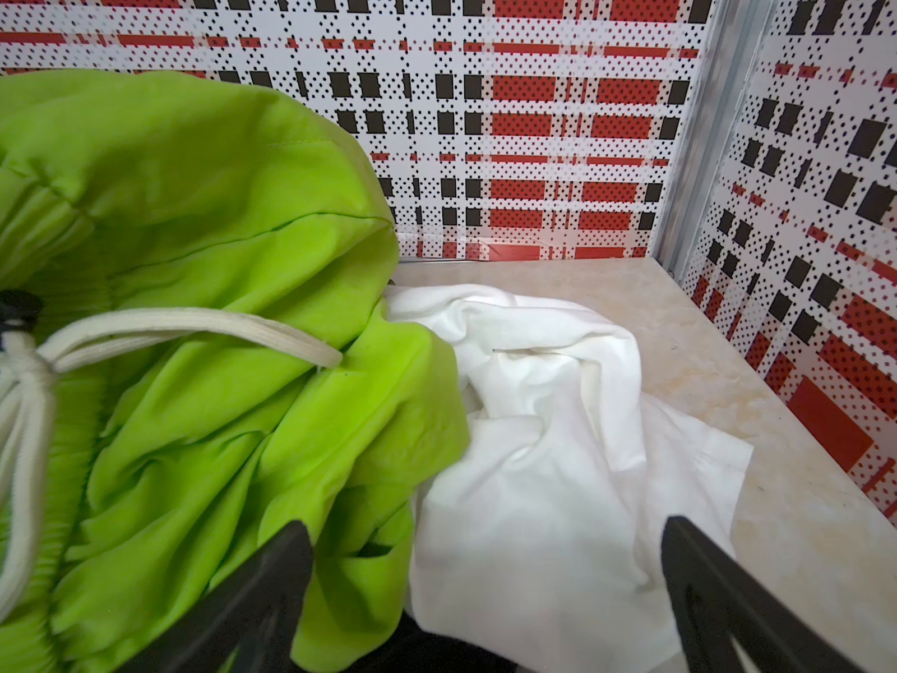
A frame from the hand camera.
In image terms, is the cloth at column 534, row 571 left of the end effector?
No
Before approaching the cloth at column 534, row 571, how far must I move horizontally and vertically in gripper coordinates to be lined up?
2.2 centimetres right / 8.3 centimetres down
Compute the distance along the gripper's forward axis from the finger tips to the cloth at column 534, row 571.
4.6 centimetres
